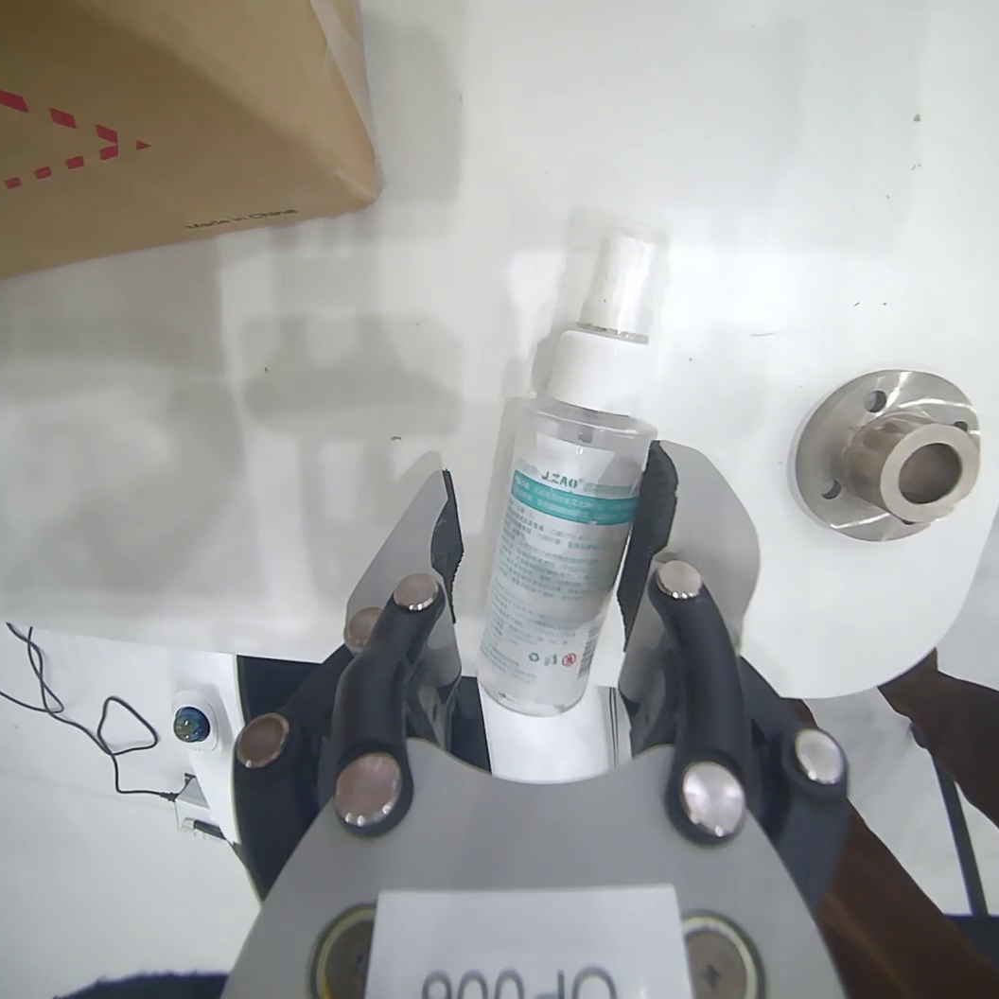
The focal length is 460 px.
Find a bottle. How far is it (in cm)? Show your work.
Position in the image: (582, 442)
Opposite edges: (514, 457), (638, 488)
Span in the image = √((638 − 514)² + (488 − 457)²) = 128 px
True span ≈ 3.3 cm
Distance from the camera = focal length × true span ÷ span in the image = 460 × 3.3 ÷ 128 = 11.9 cm
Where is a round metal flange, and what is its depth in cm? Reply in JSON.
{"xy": [889, 452], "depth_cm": 12.4}
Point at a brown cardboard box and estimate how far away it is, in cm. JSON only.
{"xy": [115, 126], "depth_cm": 7.0}
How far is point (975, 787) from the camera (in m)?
0.52
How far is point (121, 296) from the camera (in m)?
0.15
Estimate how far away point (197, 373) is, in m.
0.15
